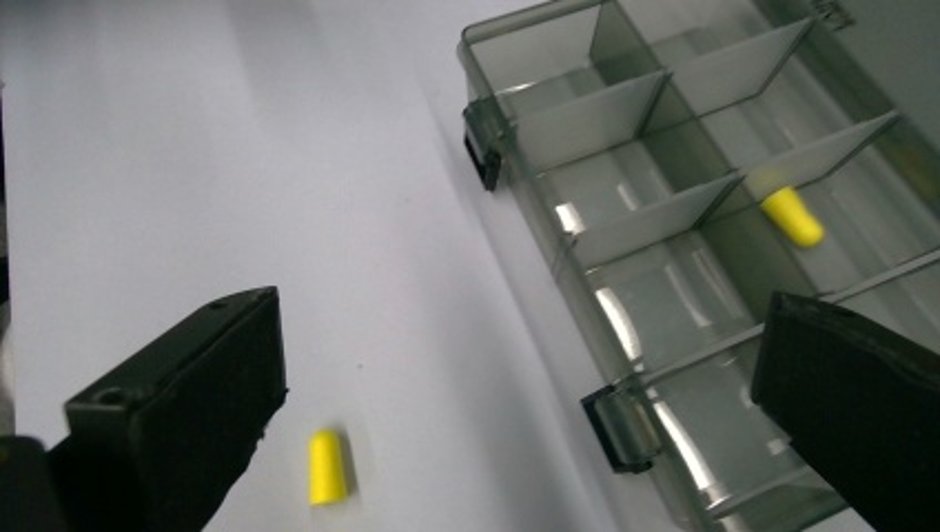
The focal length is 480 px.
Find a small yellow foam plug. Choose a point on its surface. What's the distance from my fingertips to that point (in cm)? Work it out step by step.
Where the fingertips would meet: at (507, 294), depth ≈ 11.2 cm
Small yellow foam plug: at (327, 473), depth ≈ 16.5 cm
Ahead = object depth − fingertip depth = 16.5 − 11.2 = 5.3 cm
Right of the fingertips ≈ -5.8 cm
Down from the fingertips ≈ 6.5 cm
Total distance = √(ahead² + right² + down²) = √(5.3² + (-5.8)² + 6.5²) = 10.2 cm
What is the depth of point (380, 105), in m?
0.232
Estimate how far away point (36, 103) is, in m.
0.244
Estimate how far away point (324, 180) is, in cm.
21.8
